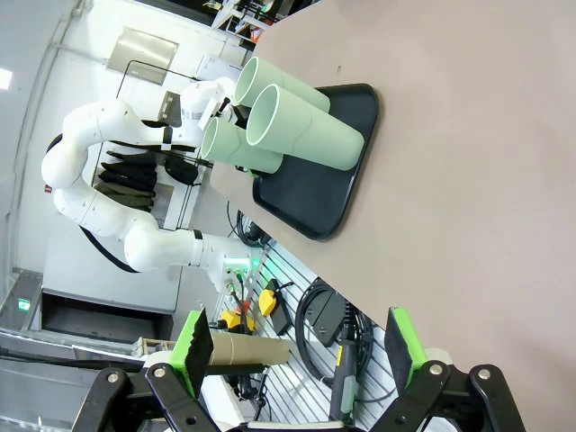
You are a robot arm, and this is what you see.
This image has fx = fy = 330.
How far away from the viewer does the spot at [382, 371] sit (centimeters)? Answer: ~53.3 cm
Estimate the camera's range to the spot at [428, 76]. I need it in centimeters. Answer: ~37.9 cm
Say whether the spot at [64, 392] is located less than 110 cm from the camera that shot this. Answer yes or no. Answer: No
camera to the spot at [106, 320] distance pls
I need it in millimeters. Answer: ~4355 mm
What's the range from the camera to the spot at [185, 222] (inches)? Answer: ~167.7 in
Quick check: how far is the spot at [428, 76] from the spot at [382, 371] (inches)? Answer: ~19.2 in
